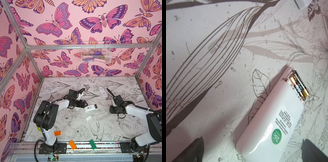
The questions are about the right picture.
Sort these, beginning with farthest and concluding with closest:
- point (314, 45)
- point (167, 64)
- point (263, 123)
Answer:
point (314, 45) → point (263, 123) → point (167, 64)

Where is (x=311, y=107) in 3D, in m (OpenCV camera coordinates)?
(0.115, 0.045, 0.203)

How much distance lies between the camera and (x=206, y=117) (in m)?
0.12

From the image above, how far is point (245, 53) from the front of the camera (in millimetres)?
142

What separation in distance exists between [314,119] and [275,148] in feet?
0.38

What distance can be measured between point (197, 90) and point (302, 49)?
7.10 inches

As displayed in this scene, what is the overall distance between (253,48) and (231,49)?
0.03 metres

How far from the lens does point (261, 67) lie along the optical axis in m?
0.15

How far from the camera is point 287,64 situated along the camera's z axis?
0.590 ft

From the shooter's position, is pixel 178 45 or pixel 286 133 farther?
pixel 286 133

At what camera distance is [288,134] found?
14.5cm

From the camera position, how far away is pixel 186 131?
4.17 inches

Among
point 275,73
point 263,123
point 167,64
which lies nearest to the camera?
point 167,64

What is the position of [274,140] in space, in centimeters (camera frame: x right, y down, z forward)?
(3.2, 6.4, 13.3)

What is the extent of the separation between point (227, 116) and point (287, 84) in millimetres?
85

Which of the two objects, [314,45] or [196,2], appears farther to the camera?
[314,45]

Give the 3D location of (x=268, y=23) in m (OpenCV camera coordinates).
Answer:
(0.031, -0.078, 0.166)

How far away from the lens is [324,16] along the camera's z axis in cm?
25.5

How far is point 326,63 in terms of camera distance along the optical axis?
9.51 inches

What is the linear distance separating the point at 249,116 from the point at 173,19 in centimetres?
11.8

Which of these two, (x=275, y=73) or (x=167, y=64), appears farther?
(x=275, y=73)

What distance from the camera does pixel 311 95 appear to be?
0.673 feet

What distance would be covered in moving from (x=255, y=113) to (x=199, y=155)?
0.237ft
